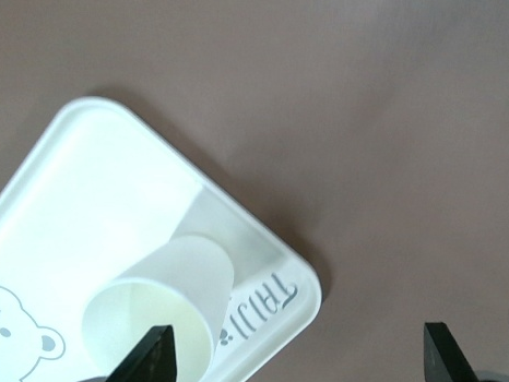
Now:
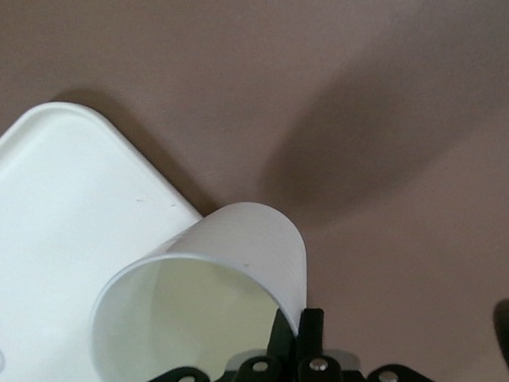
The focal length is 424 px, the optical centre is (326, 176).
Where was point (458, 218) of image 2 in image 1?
[458, 169]
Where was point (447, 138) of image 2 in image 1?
[437, 92]
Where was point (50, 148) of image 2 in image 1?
[86, 141]
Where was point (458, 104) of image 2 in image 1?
[442, 59]
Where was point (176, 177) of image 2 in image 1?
[196, 156]
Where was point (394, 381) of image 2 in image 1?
on the gripper
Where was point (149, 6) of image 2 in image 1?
[158, 5]
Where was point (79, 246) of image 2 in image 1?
[117, 228]
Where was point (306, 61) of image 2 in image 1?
[299, 37]
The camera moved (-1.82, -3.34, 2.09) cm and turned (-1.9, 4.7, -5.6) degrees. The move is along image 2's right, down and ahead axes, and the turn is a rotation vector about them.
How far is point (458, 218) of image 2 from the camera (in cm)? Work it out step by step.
Match in image 1: (458, 169)
Lens distortion: small
Corrected for the turn = (458, 169) rotated by (1.9, -4.7, 5.6) degrees = (422, 166)
Disparity in y = 166 − 218 = -52 px
Pixels from centre = 166 − 176 = -10 px
Depth = (focal length × move down − pixels from centre × move ahead) / disparity = (424 × (-3.34) − (-10) × 2.09) / (-52) = (-1416.16 − (-20.9)) / (-52) = -1395.26 / (-52) = 26.8 cm
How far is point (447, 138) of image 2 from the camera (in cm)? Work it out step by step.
Match in image 1: (437, 92)
Lens distortion: small
Corrected for the turn = (437, 92) rotated by (1.9, -4.7, 5.6) degrees = (409, 88)
Disparity in y = 88 − 138 = -50 px
Pixels from centre = 88 − 176 = -88 px
Depth = (focal length × move down − pixels from centre × move ahead) / disparity = (424 × (-3.34) − (-88) × 2.09) / (-50) = (-1416.16 − (-183.92)) / (-50) = -1232.24 / (-50) = 24.6 cm
